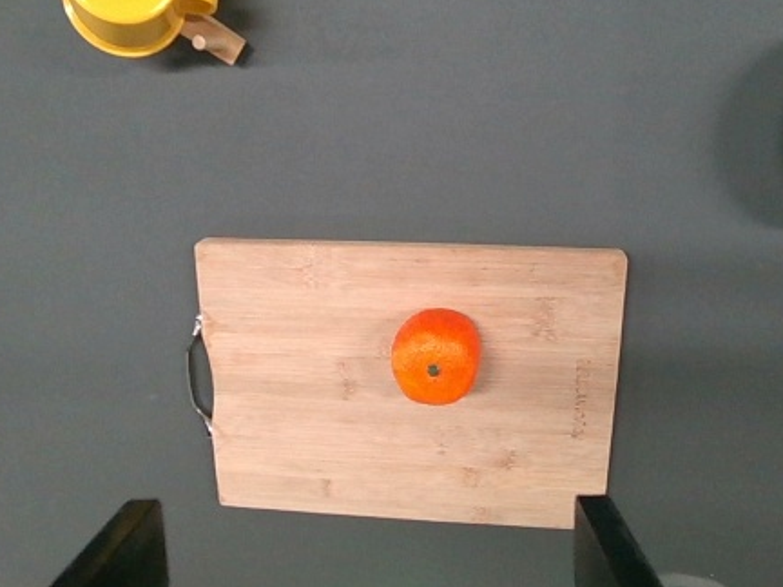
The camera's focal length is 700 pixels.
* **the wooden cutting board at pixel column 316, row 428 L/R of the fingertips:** Left.
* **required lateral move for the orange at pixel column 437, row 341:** Right.
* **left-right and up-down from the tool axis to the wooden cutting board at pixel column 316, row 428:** Left: 7 cm; down: 10 cm.
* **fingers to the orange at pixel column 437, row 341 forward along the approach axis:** 33 cm.
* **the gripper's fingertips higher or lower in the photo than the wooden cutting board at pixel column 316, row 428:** Lower.
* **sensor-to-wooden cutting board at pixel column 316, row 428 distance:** 58 cm.
